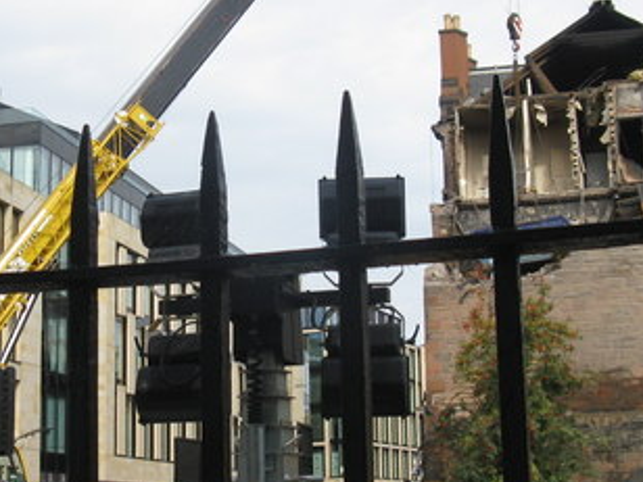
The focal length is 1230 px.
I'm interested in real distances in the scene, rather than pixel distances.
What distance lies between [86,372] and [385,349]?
10.0 feet

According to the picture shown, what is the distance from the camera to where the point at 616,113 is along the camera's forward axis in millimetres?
31247

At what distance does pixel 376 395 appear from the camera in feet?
17.4

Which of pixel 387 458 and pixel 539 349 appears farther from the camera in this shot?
pixel 387 458

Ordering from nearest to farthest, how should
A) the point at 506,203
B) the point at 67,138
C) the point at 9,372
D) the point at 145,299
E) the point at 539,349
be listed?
the point at 506,203
the point at 9,372
the point at 539,349
the point at 145,299
the point at 67,138

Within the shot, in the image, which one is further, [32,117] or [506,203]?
[32,117]

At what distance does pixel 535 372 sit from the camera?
94.5 ft

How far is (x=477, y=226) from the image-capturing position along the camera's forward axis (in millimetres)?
32176

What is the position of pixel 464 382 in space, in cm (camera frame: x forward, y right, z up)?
(3074, 357, -355)

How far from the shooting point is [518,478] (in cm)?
234

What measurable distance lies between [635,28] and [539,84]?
3.30 metres

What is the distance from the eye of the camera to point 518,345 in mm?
2395

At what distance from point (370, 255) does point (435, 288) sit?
99.8 feet

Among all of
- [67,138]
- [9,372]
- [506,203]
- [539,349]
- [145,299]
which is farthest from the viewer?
[67,138]

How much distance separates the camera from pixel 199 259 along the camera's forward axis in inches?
101

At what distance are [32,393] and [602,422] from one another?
2290cm

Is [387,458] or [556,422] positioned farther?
[387,458]

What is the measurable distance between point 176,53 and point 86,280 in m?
21.0

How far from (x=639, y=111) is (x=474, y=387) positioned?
27.2ft

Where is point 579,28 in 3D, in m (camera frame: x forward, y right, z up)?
(34.29, 7.09, 5.86)

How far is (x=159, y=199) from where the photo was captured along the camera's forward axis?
10.6 ft

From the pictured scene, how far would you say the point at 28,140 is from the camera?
177 feet

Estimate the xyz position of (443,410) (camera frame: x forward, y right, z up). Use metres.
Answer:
(31.32, 3.11, -4.32)
